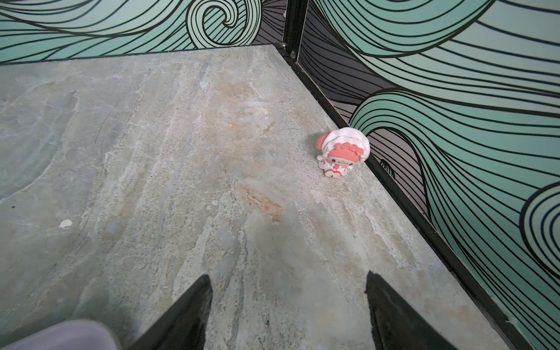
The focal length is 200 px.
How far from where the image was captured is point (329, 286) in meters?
0.176

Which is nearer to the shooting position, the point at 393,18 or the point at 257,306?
the point at 257,306

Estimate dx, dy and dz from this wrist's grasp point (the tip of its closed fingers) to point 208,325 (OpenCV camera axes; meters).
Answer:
(-0.058, 0.058, 0.054)

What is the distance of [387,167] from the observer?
331mm

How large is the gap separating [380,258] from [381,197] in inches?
2.79

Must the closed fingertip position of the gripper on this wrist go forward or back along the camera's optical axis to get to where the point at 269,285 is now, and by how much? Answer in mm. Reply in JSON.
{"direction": "forward", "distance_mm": 75}

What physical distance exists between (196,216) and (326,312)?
0.466ft

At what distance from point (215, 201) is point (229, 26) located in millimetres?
352

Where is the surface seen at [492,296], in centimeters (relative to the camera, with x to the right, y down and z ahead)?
(25.1, 14.2, 24.0)

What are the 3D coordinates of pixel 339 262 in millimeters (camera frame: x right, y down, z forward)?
(50, 81, 189)

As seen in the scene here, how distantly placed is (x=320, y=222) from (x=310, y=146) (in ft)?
0.328

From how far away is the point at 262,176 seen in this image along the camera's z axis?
228 millimetres

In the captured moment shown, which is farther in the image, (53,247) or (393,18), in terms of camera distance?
(393,18)

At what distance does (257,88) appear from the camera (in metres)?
0.317

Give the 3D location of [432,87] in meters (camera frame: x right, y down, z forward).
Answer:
(0.178, -0.098, 0.242)

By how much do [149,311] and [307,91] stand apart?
12.69 inches

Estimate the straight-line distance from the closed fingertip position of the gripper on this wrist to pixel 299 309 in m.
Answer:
0.090

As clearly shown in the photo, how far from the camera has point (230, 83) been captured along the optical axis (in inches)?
12.32

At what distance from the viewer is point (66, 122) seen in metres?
0.224

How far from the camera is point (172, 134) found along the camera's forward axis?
240 millimetres

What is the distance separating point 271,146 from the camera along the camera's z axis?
10.03 inches

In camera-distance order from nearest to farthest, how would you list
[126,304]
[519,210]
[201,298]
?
1. [201,298]
2. [126,304]
3. [519,210]

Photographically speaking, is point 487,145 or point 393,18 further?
point 393,18

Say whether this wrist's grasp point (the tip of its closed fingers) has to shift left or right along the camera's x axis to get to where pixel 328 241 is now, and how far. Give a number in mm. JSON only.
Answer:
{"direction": "right", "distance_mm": 43}

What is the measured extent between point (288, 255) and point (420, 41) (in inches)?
11.08

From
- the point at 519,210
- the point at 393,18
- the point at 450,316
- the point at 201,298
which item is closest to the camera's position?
the point at 201,298

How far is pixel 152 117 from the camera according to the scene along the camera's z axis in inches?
9.80
